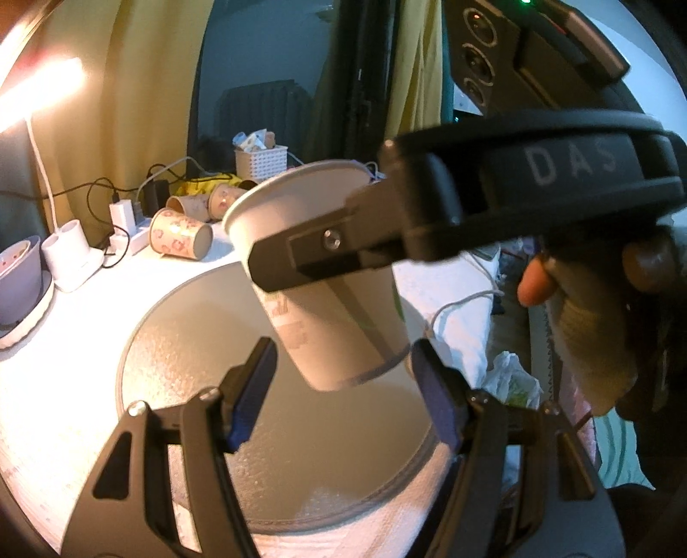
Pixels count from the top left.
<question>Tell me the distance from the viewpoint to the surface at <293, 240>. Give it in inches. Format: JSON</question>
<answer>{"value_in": 2.7}</answer>
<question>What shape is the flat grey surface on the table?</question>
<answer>The flat grey surface is round.</answer>
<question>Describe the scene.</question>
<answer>A gripper device is held over a white-covered table, with a paper cup in front of it. More paper cups, cables, a small basket and a lit lamp are towards the back and left. Yellow curtains hang beside a dark window behind the table.</answer>
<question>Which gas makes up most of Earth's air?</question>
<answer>Nitrogen</answer>
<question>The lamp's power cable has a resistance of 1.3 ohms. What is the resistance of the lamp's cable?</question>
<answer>The lamp's cable has a resistance of 1.3 ohms.</answer>
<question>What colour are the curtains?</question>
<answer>The curtains are yellow.</answer>
